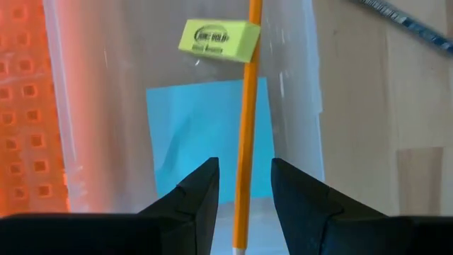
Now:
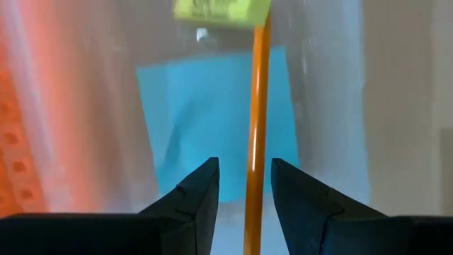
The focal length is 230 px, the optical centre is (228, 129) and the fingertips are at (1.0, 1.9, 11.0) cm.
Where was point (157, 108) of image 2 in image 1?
[161, 122]
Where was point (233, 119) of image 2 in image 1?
[222, 133]
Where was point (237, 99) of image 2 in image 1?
[227, 117]
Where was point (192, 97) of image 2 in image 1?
[190, 114]
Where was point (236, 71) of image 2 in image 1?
[227, 95]
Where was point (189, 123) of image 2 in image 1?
[186, 135]
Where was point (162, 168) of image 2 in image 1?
[160, 174]
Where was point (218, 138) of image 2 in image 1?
[209, 148]
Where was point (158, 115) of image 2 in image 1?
[161, 128]
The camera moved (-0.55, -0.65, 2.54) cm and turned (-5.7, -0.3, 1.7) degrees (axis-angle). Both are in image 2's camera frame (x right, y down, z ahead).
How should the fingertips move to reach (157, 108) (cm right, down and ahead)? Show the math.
Match in image 1: (161, 122)
Lens distortion: small
Corrected for the turn = (161, 122) rotated by (5.7, 0.3, -1.7) degrees = (161, 101)
Parallax in y = 101 - 108 = -7 px, too small to triangulate
Estimated depth ≈ 11.6 cm
Right of the camera = (x - centre x) · depth / focal length = (157 - 228) · 11.6 / 230 = -3.6 cm
Down from the camera = (y - centre y) · depth / focal length = (108 - 129) · 11.6 / 230 = -1.1 cm
From the fingertips = (right, down, depth) - fingertips = (-3.6, -1.1, 11.6) - (1.0, 1.9, 11.0) = (-4.6, -3.0, 0.6) cm
Between the fingers? no
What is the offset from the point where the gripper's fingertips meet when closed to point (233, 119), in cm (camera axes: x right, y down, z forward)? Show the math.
Match in image 1: (222, 133)
Lens distortion: small
Corrected for the turn = (222, 133) rotated by (5.7, 0.3, -1.7) degrees = (223, 110)
Parallax in x = 223 - 233 = -10 px
Pixels from centre = 223 - 228 = -5 px
Depth = (focal length · move right - pixels from centre · move ahead) / parallax = (230 · (-0.55) - (-5) · 2.54) / (-10) = (-126.5 - (-12.7)) / (-10) = -113.8 / (-10) = 11.4 cm
Right of the camera = (x - centre x) · depth / focal length = (233 - 228) · 11.4 / 230 = 0.2 cm
Down from the camera = (y - centre y) · depth / focal length = (119 - 129) · 11.4 / 230 = -0.5 cm
From the fingertips = (right, down, depth) - fingertips = (0.2, -0.5, 11.4) - (1.0, 1.9, 11.0) = (-0.8, -2.4, 0.4) cm
Between the fingers? no
